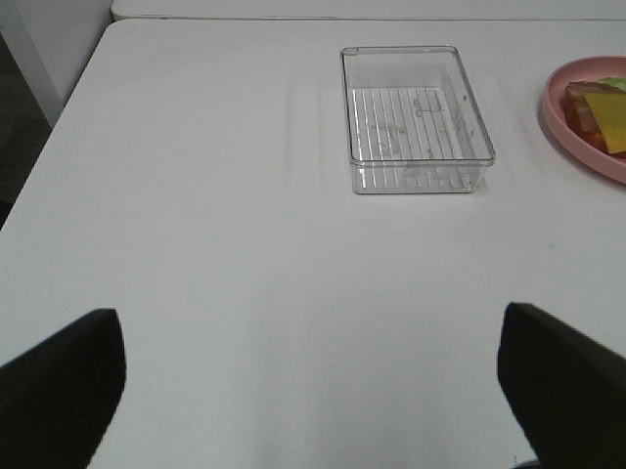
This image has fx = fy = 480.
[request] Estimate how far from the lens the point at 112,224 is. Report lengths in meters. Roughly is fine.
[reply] 0.45 m
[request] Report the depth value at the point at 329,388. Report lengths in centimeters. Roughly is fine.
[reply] 35 cm
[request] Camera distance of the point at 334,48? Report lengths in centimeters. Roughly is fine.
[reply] 64 cm
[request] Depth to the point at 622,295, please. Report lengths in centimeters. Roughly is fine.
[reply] 41 cm
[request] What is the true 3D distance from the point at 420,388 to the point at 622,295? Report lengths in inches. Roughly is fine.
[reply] 8 in
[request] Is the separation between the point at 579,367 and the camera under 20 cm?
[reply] yes
